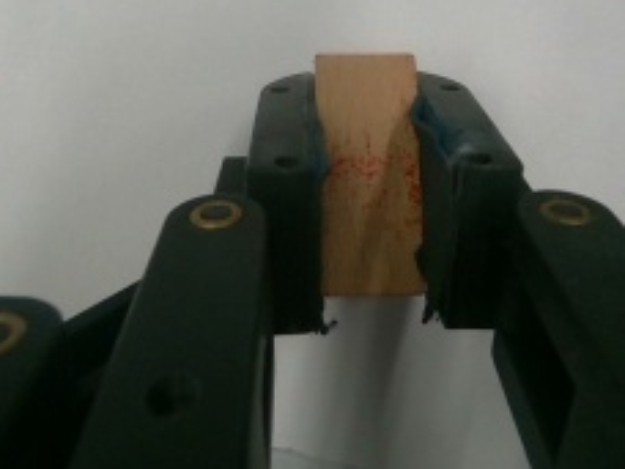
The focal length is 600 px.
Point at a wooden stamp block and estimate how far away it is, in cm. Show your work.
Position in the image: (368, 174)
Edges: (366, 56), (373, 295)
Apparent size = sqrt((373 - 366)**2 + (295 - 56)**2) = 239 px
True size ~ 3.9 cm
Depth = focal length * true size / apparent size = 600 * 3.9 / 239 = 9.8 cm
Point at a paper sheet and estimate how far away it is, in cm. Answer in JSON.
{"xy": [160, 42], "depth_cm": 11.3}
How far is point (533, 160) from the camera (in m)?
0.11
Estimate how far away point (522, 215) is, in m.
0.08
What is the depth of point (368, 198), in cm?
9.5
